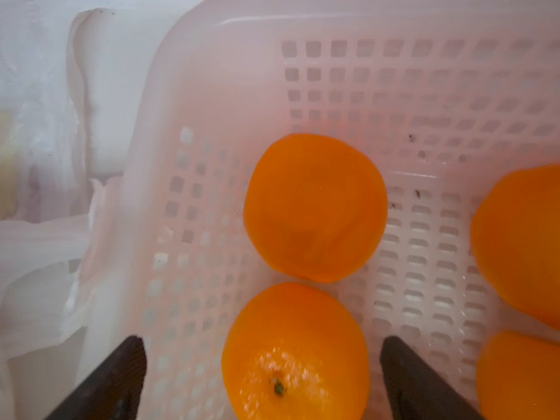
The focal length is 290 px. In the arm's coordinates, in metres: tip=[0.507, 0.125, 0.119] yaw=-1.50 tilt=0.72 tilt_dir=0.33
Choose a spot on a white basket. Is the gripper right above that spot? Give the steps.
White basket: at (475, 72)
Where the gripper would land: (284, 323)
Offset right in the picture ≈ 0.083 m
Offset up in the picture ≈ 0.097 m
Picture right, in the arm's axes = (cos(yaw), sin(yaw)) = (cos(-1.50), sin(-1.50)) = (0.071, -0.997)
Picture up, in the arm's axes = (-sin(yaw), cos(yaw)) = (0.997, 0.071)
Move = offset right × picture right + offset up × picture up = 0.083 × (0.071, -0.997) + 0.097 × (0.997, 0.071) = (0.103, -0.076) m
Target = tip + move = (0.507, 0.125) + (0.103, -0.076) = (0.610, 0.049) m
Length of the move = √(0.103² + (-0.076)²) = 0.128 m
Lined up (within 0.02 m)? 0.128 ≥ 0.02, so no
